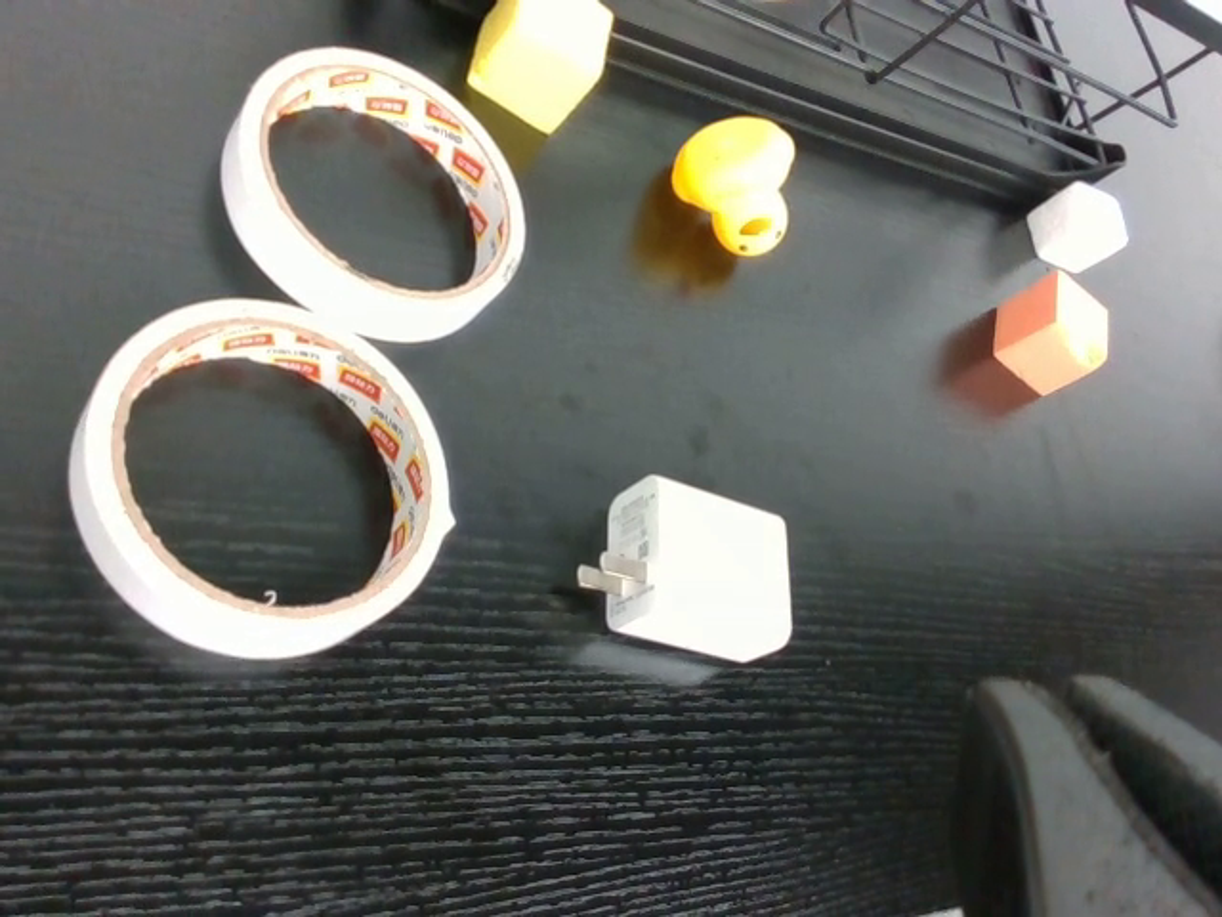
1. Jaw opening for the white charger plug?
6.2 cm
